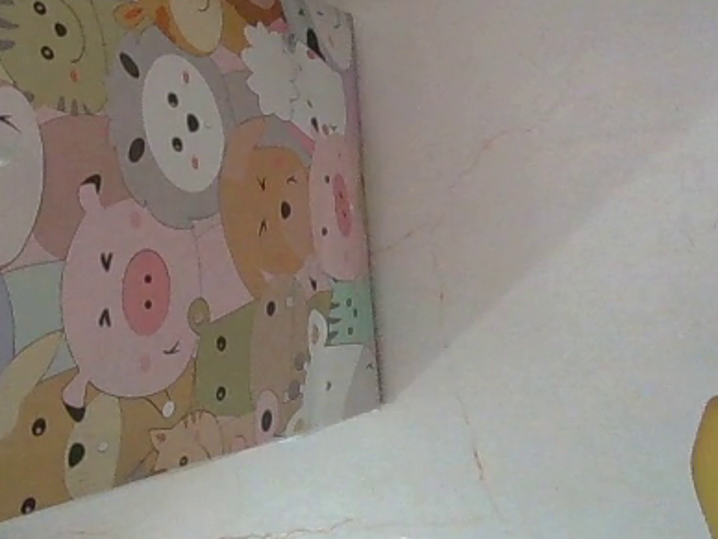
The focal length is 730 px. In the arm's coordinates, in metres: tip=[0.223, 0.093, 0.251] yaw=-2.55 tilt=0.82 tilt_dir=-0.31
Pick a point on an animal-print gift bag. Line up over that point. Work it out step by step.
Animal-print gift bag: pixel (49, 145)
Going straight down, the gripper lands at: (666, 323)
Gap right in the image: about -0.114 m
Gap up in the image: about 0.053 m
Image right, in the arm's axes = (cos(yaw), sin(yaw)) = (cos(-2.55), sin(-2.55)) = (-0.830, -0.558)
Image up, in the arm's axes = (-sin(yaw), cos(yaw)) = (0.558, -0.830)
Move = gap right * image right + gap up * image up = -0.114 * (-0.830, -0.558) + 0.053 * (0.558, -0.830) = (0.124, 0.020) m
New position = tip + move = (0.223, 0.093) + (0.124, 0.020) = (0.347, 0.113) m
Distance to move = sqrt(0.124^2 + 0.020^2) = 0.126 m
Lined up to begin with (within 0.02 m)? 0.126 >= 0.02, so no
